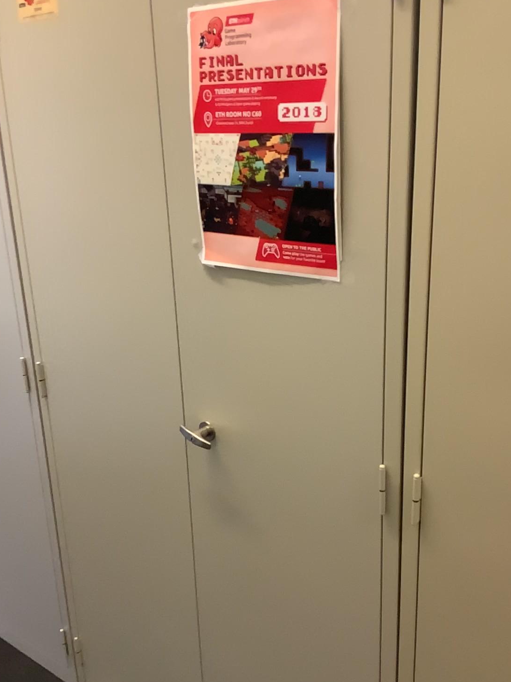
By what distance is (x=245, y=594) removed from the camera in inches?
61.0

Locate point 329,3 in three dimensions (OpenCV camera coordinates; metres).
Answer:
(0.11, -0.48, 1.07)

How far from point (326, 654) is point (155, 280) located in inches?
31.6

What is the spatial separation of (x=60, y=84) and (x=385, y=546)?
1.09 metres

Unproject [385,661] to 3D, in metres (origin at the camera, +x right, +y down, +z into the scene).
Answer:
(0.24, 0.58, 1.33)

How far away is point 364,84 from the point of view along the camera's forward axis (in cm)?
106

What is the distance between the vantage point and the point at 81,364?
1714 mm

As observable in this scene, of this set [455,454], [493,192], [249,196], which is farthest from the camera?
[249,196]

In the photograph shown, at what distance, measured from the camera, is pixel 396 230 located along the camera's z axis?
110 cm

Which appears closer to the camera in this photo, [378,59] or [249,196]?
[378,59]

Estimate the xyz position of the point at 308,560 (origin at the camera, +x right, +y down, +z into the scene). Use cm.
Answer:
(10, 41, 139)

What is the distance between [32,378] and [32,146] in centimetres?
57

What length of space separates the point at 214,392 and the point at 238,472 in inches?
6.6

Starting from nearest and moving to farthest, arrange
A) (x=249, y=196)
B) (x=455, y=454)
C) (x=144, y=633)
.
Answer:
(x=455, y=454)
(x=249, y=196)
(x=144, y=633)

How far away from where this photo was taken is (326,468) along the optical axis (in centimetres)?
131

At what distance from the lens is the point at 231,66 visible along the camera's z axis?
121cm

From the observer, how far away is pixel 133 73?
1362mm

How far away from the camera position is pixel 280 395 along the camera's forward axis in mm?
1336

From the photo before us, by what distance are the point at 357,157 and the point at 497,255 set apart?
0.26 metres

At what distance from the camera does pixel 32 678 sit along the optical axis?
2.16 metres

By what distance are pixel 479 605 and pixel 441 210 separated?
63 cm

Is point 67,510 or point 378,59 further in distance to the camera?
point 67,510

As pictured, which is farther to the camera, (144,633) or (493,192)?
(144,633)
